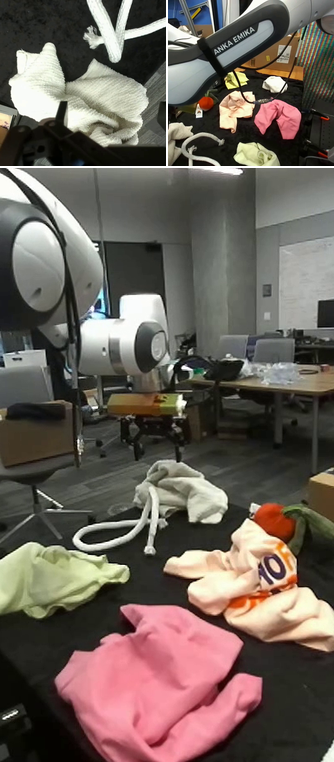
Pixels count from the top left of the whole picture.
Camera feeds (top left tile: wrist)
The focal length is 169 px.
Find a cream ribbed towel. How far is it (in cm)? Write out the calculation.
Position in the image: (81, 99)
Edge pixels: (17, 72), (141, 118)
Apparent size = sqrt((141 - 17)^2 + (118 - 72)^2) = 132 px
Actual size: about 21.9 cm
Depth = focal length * actual size / apparent size = 169 * 21.9 / 132 = 28.0 cm
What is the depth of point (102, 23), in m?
0.202
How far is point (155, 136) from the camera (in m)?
1.583
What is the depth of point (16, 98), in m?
0.249
